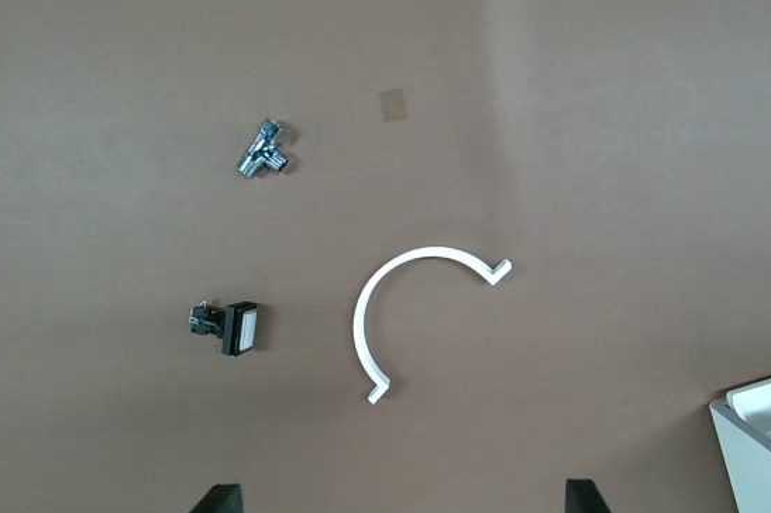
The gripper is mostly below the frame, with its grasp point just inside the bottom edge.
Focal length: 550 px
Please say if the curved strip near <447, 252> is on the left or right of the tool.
Confirmed: right.
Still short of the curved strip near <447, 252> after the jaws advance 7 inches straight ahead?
Yes
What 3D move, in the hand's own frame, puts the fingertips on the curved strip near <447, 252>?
You'd move 0.6 inches to the right, 2.4 inches up and 15.2 inches forward.
